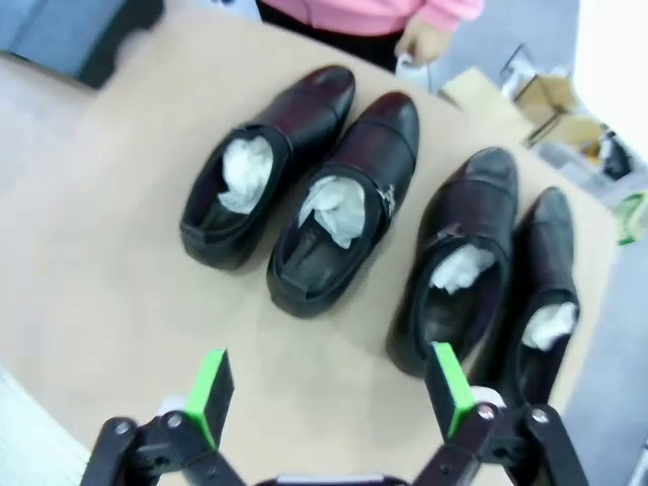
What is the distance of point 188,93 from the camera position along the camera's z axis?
1.371 feet

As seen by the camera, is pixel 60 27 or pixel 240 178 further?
pixel 60 27

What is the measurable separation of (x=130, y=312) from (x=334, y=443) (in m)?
0.259

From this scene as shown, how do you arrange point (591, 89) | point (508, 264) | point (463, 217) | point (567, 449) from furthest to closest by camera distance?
point (591, 89)
point (463, 217)
point (508, 264)
point (567, 449)

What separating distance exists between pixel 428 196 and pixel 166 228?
29.3cm

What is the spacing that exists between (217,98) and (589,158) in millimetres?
1540

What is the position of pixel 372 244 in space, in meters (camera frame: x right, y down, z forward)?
(0.041, -0.006, 0.312)

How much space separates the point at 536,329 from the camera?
0.296 m

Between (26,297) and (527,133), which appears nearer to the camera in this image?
(26,297)

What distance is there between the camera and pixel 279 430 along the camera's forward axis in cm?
34.1

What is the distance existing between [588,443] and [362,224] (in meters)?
1.613

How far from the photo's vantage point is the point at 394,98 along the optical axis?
1.247 ft

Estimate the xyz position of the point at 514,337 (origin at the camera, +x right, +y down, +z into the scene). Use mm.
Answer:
(166, 75, 284)

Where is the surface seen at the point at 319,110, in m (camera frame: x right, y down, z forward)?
(-0.005, -0.142, 0.354)

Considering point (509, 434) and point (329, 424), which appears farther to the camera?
point (329, 424)

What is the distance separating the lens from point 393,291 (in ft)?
1.225

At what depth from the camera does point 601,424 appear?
114.6 cm

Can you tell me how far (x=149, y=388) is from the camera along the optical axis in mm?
346

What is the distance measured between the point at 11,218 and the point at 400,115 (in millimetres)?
528

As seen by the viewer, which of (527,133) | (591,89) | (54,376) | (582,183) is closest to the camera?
(54,376)

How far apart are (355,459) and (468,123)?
41.0 cm

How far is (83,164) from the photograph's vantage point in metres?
0.396

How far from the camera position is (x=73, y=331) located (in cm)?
35.5
